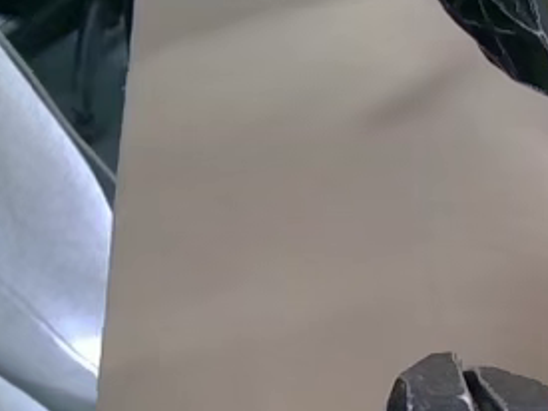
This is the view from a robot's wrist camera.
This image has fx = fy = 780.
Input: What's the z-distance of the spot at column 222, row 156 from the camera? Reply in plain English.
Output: Along the camera's viewing axis, the spot at column 222, row 156 is 0.264 m out.
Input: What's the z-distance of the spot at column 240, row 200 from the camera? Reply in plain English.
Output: Along the camera's viewing axis, the spot at column 240, row 200 is 0.246 m out.
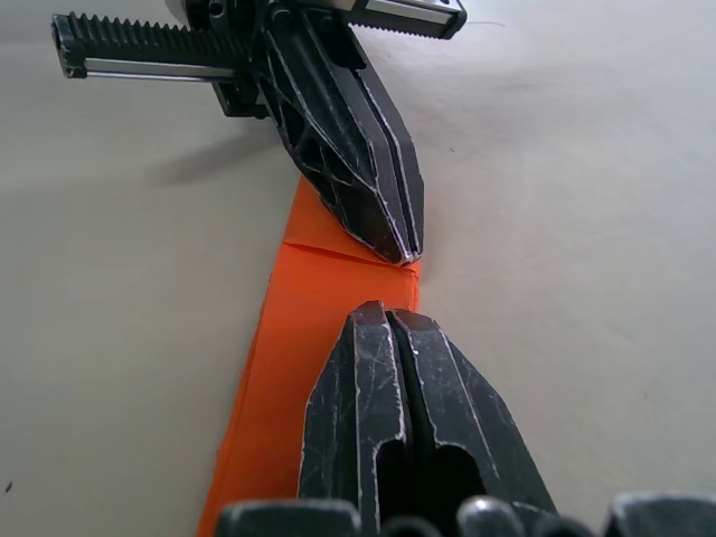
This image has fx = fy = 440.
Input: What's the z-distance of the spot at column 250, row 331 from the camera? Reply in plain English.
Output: Along the camera's viewing axis, the spot at column 250, row 331 is 0.112 m out.
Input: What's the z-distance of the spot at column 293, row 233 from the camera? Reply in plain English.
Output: Along the camera's viewing axis, the spot at column 293, row 233 is 0.126 m out.
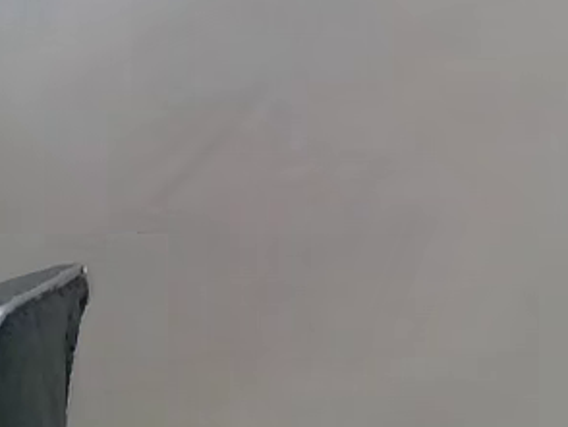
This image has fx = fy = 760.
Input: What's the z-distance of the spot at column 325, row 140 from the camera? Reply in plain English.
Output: Along the camera's viewing axis, the spot at column 325, row 140 is 0.227 m out.
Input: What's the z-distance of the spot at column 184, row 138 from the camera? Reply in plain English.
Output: Along the camera's viewing axis, the spot at column 184, row 138 is 0.236 m out.
